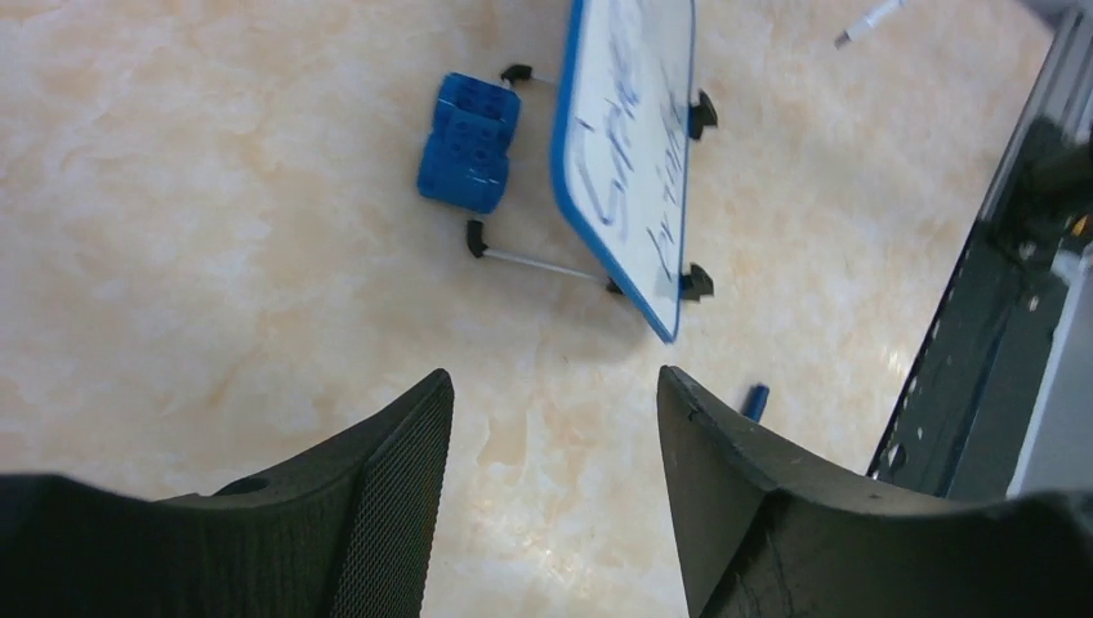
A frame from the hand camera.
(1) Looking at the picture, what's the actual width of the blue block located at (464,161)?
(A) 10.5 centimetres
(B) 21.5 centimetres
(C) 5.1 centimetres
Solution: C
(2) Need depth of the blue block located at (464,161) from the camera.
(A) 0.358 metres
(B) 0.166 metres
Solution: A
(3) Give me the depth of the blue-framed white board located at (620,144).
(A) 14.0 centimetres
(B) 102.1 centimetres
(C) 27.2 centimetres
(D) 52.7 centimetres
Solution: C
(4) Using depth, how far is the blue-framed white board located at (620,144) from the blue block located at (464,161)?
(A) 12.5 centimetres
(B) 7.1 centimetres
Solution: A
